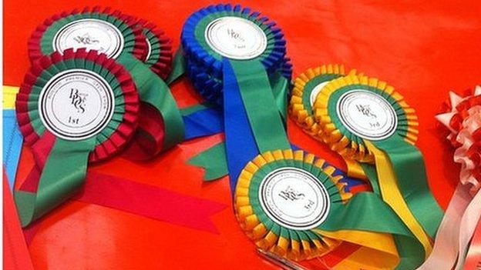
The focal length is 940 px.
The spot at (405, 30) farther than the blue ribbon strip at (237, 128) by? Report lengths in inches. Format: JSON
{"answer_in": 6.8}
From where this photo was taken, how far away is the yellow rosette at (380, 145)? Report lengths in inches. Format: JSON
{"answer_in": 33.1}
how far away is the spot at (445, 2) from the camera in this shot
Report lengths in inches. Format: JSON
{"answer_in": 41.1}
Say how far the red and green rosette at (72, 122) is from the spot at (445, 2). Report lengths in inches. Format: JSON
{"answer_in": 18.5}
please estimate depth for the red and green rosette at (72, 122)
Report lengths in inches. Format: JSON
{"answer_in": 30.9}
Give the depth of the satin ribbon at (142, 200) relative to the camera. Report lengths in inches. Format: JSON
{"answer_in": 30.7}
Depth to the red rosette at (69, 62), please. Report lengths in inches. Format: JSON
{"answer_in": 31.5}
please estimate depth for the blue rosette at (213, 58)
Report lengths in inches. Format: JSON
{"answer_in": 33.1}
